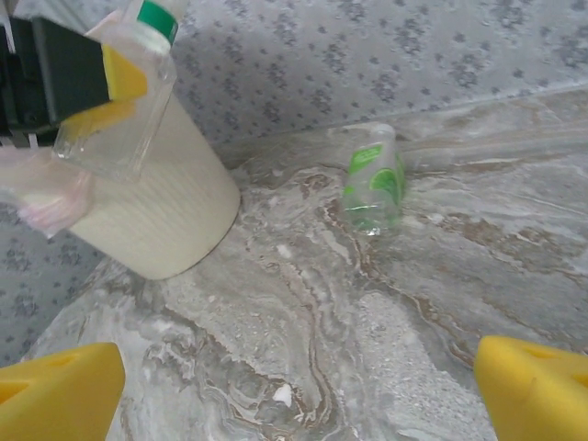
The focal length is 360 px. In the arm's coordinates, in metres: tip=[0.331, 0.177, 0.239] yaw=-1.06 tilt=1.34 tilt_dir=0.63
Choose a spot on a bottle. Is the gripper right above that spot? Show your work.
Bottle: at (374, 188)
Where the gripper would land: below the image
Error right in the image ≈ 0.014 m
Error up in the image ≈ 0.257 m
Image right, in the arm's axes = (cos(yaw), sin(yaw)) = (cos(-1.06), sin(-1.06)) = (0.489, -0.872)
Image up, in the arm's axes = (-sin(yaw), cos(yaw)) = (0.872, 0.489)
Move = error right × image right + error up × image up = 0.014 × (0.489, -0.872) + 0.257 × (0.872, 0.489) = (0.231, 0.113) m
Goal = tip + move = (0.331, 0.177) + (0.231, 0.113) = (0.562, 0.290) m
Distance to move = √(0.231² + 0.113²) = 0.257 m
Lined up (within 0.02 m)? 0.257 ≥ 0.02, so no
